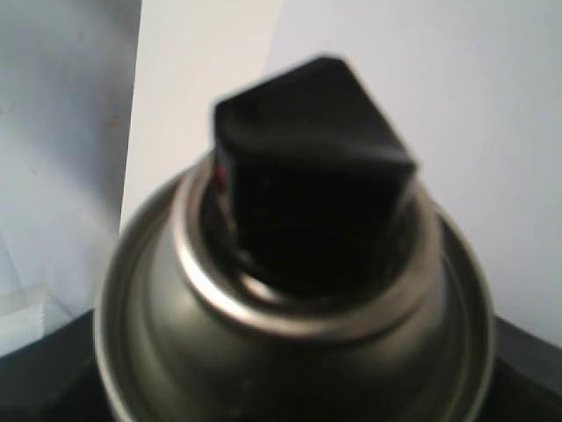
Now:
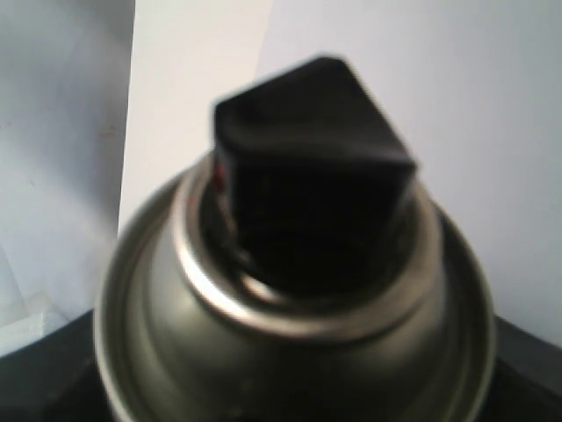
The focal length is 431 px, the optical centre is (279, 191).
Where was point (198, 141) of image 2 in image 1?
[199, 137]
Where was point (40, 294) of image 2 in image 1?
[40, 284]
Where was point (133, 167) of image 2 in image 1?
[137, 160]
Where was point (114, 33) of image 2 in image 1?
[120, 24]
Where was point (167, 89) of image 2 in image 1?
[173, 82]
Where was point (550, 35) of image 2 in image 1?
out of view
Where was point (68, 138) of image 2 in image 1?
[71, 129]
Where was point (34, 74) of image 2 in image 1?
[38, 63]
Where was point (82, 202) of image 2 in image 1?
[84, 194]
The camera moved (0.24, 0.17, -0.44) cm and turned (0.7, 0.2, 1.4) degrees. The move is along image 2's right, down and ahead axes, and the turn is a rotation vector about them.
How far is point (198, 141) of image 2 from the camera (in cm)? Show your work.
In image 1: (199, 137)
Lens distortion: small
Corrected for the turn = (199, 137) rotated by (-0.7, -0.2, -1.4) degrees = (196, 144)
Disparity in y = 144 − 141 = 3 px, too small to triangulate
Depth ≈ 26.6 cm
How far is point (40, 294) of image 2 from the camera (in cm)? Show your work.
In image 1: (40, 284)
Lens distortion: small
Corrected for the turn = (40, 284) rotated by (-0.7, -0.2, -1.4) degrees = (40, 296)
Disparity in y = 296 − 294 = 2 px, too small to triangulate
Depth ≈ 55.4 cm
